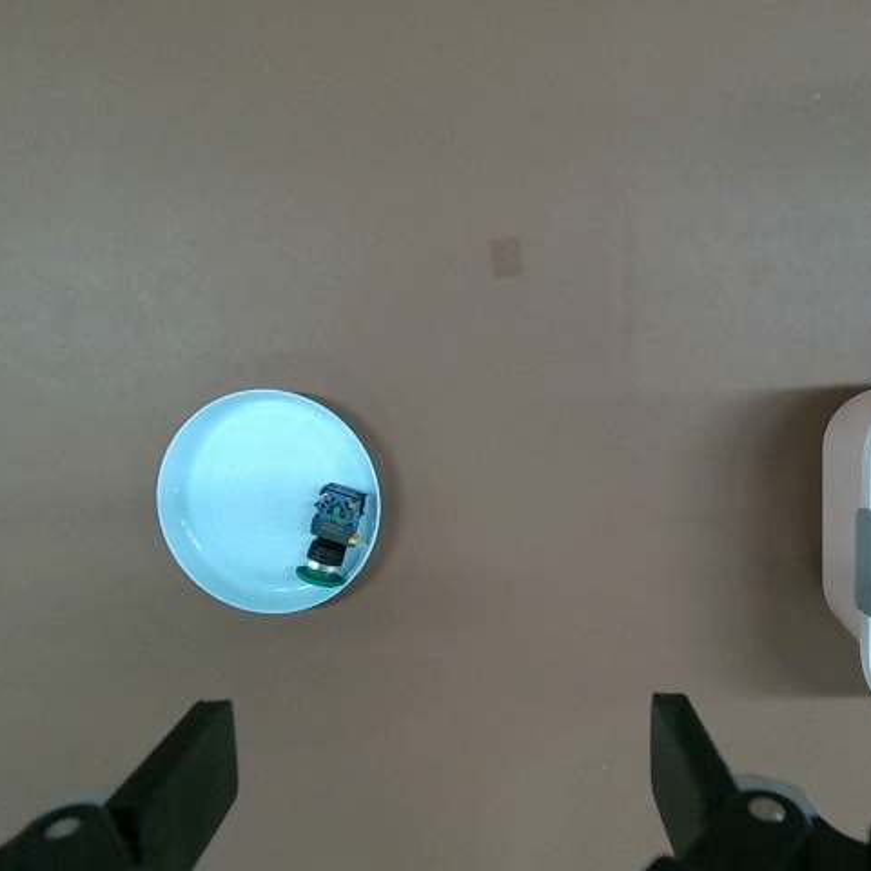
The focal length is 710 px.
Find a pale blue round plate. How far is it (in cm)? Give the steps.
Pixel: (225, 501)
Edges: (187, 420), (349, 582)
Apparent span = √((349 - 187)² + (582 - 420)²) = 229 px
Real span ≈ 18.6 cm
Distance = focal length × real span / apparent span = 710 × 18.6 / 229 = 57.7 cm
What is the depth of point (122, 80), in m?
0.559
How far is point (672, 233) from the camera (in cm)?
54.7
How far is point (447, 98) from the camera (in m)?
0.546
